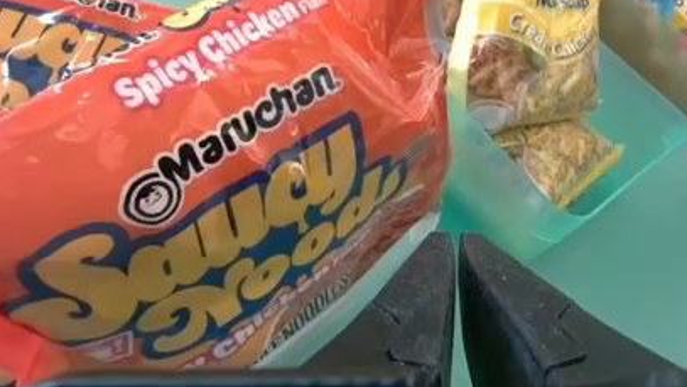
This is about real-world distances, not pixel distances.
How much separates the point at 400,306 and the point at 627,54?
1.679 feet

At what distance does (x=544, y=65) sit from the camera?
0.289m

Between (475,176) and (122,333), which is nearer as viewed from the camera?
(122,333)

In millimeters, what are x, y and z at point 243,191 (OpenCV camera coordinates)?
(-20, -1, 115)

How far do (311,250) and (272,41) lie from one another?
0.182 feet

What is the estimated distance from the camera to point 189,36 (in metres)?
0.106

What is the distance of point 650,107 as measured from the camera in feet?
1.167

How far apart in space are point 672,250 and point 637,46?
0.221 metres

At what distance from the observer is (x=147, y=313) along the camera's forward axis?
12.0cm

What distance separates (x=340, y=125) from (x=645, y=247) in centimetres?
30.6

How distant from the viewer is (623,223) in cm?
35.4

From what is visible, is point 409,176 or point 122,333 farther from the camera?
point 409,176

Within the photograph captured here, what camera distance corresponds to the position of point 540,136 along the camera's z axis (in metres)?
0.321

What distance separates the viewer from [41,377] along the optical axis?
116mm

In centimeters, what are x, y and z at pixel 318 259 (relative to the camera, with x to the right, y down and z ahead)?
(-0.6, 1.7, 14.9)

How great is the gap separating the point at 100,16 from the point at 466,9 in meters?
0.178

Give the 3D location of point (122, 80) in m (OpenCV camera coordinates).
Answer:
(-0.039, -0.020, 0.101)

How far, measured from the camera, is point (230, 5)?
0.361 feet

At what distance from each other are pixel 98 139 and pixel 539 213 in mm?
202

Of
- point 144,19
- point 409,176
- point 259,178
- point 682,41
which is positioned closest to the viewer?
point 259,178

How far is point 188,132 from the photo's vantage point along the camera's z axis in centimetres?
10.4

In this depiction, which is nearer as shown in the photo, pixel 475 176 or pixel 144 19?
pixel 144 19

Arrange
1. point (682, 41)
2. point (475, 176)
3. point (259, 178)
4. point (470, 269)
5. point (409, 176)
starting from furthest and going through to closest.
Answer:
point (682, 41)
point (475, 176)
point (409, 176)
point (259, 178)
point (470, 269)
